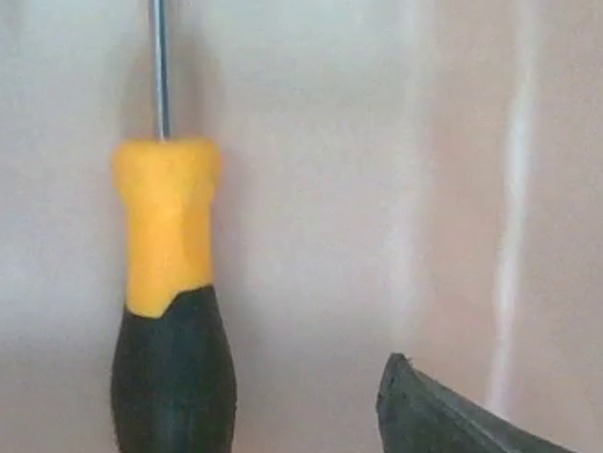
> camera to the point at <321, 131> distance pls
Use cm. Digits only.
21.8
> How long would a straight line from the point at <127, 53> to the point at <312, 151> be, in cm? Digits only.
5.6
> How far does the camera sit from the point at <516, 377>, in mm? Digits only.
253
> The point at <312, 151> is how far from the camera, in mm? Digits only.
219
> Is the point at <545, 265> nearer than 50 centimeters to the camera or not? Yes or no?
Yes
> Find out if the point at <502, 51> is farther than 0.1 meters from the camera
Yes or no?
Yes
